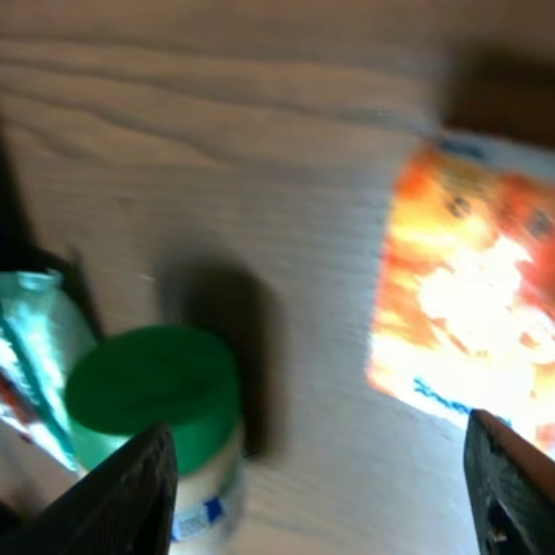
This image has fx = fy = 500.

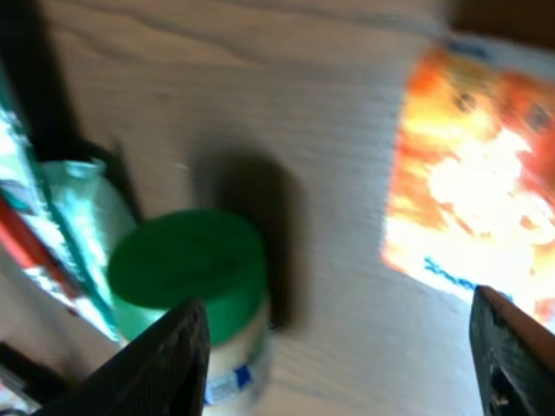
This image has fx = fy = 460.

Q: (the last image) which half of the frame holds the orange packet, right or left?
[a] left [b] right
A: b
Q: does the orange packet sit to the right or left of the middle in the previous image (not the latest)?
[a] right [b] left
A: a
